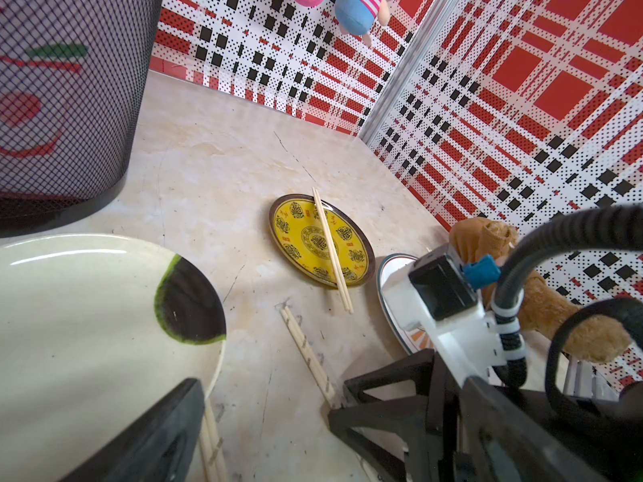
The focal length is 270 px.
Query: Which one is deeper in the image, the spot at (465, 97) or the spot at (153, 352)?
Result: The spot at (465, 97)
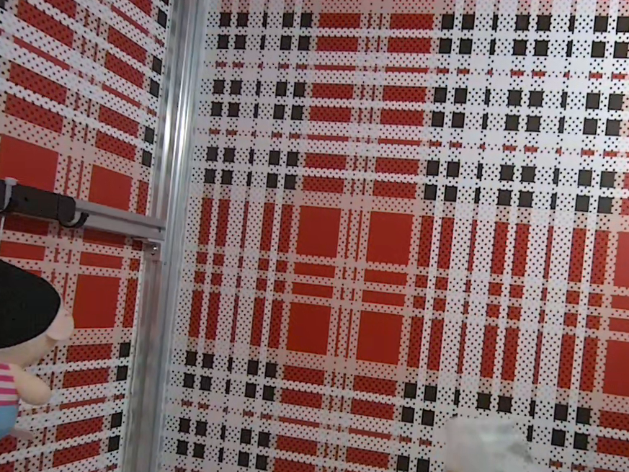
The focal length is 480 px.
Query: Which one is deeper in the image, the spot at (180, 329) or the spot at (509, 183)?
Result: The spot at (180, 329)
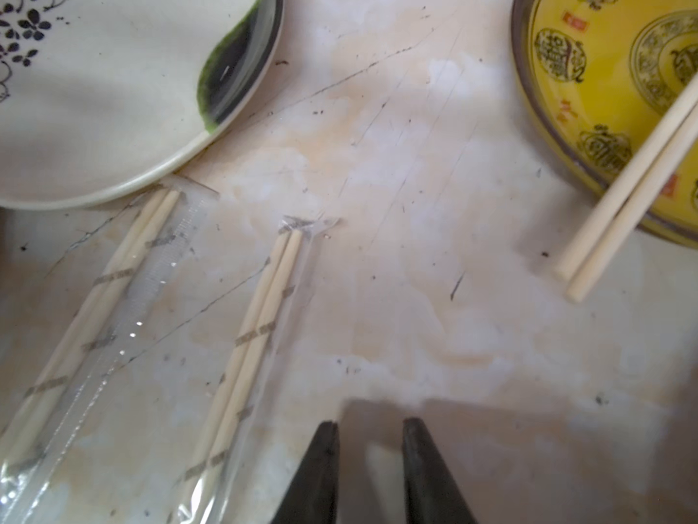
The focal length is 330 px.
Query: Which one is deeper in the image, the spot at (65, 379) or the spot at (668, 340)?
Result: The spot at (65, 379)
